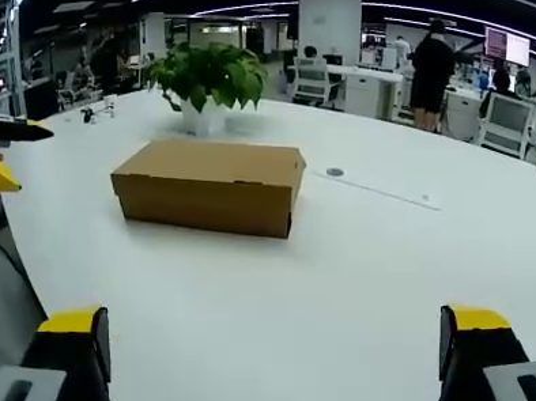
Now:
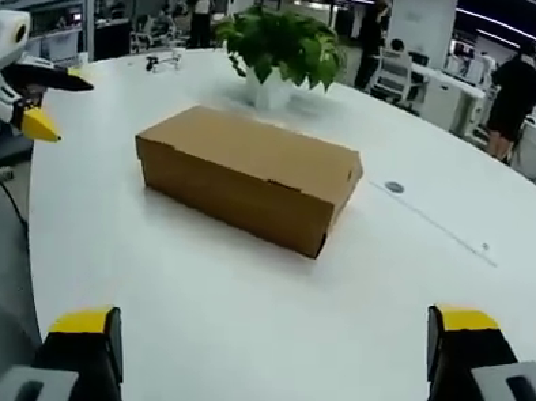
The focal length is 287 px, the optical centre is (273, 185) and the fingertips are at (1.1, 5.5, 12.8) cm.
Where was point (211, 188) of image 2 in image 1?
[183, 203]
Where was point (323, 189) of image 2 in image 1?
[278, 180]
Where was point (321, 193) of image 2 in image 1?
[278, 182]
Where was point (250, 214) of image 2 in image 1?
[220, 216]
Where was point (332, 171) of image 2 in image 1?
[282, 165]
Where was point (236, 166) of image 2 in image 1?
[203, 177]
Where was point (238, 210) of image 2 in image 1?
[209, 215]
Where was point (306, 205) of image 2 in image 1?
[268, 196]
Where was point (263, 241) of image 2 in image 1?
[235, 235]
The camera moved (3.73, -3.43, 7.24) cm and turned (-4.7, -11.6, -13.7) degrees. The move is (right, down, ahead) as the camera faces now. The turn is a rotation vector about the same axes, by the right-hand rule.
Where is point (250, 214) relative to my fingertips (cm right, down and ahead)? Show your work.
Match in image 1: (220, 216)
Lens distortion: small
Without the rotation = (220, 216) rotated by (4.7, 11.6, 13.7) degrees = (275, 186)
Shift in y = 186 − 214 = -28 px
Pixels from centre = 186 − 185 = 1 px
Depth = (focal length × move down − pixels from centre × move ahead) / shift = (287 × (-3.43) − 1 × 7.24) / (-28) = (-984.41 − 7.24) / (-28) = -991.65 / (-28) = 35.4 cm
Right of the camera = (x − centre x) × depth / focal length = (250 − 273) × 35.4 / 287 = -2.8 cm
Down from the camera = (y − centre y) × depth / focal length = (214 − 185) × 35.4 / 287 = 3.6 cm
Offset = (right, down, depth) − fingertips = (-2.8, 3.6, 35.4) − (1.1, 5.5, 12.8) = (-3.9, -1.9, 22.6) cm
If I closed now, would that point be between the fingertips? no
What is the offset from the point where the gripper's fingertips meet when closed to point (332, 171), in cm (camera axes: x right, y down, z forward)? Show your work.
Match in image 1: (282, 165)
Lens distortion: small
Without the rotation = (282, 165) rotated by (4.7, 11.6, 13.7) degrees = (349, 150)
Shift in y = 150 − 171 = -21 px
Pixels from centre = 150 − 185 = -35 px
Depth = (focal length × move down − pixels from centre × move ahead) / shift = (287 × (-3.43) − (-35) × 7.24) / (-21) = (-984.41 − (-253.4)) / (-21) = -731.01 / (-21) = 34.8 cm
Right of the camera = (x − centre x) × depth / focal length = (332 − 273) × 34.8 / 287 = 7.2 cm
Down from the camera = (y − centre y) × depth / focal length = (171 − 185) × 34.8 / 287 = -1.7 cm
Offset = (right, down, depth) − fingertips = (7.2, -1.7, 34.8) − (1.1, 5.5, 12.8) = (6.1, -7.2, 22.0) cm
If I closed now, would that point be between the fingertips? no
